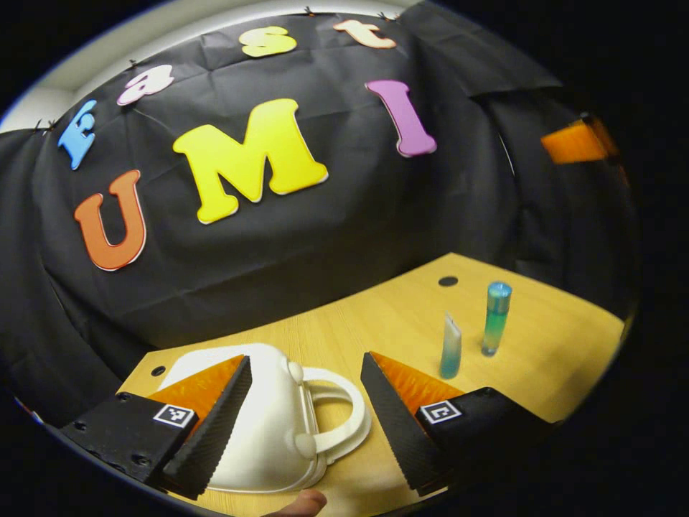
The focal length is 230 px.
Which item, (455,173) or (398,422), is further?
(455,173)

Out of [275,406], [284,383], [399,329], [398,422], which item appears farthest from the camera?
[399,329]

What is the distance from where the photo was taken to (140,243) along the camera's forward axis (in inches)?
17.52

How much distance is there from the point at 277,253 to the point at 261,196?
0.547ft

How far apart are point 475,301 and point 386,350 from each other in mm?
228

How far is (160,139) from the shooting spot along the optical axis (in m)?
0.396

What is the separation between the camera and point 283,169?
50.0cm

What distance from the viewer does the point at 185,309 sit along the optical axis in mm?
520

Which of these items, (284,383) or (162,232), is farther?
(162,232)

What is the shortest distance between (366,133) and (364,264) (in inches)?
15.94

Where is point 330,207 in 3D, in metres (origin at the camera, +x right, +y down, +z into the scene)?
(-0.032, -0.144, 0.553)

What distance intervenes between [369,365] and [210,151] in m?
0.603

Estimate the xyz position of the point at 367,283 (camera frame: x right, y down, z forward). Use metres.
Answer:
(0.067, 0.081, 0.646)

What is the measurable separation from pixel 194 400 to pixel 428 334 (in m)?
0.391

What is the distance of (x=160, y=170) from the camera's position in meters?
0.422

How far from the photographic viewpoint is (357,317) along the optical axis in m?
0.508

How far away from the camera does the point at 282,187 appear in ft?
1.671

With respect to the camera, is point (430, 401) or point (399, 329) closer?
point (430, 401)

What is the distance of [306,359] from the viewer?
15.71 inches

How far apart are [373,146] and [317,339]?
1.822 ft

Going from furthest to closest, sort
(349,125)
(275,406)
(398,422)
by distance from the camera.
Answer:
1. (349,125)
2. (275,406)
3. (398,422)

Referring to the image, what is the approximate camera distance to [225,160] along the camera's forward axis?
0.460 m

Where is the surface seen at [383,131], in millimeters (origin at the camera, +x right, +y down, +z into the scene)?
(122, -392, 539)
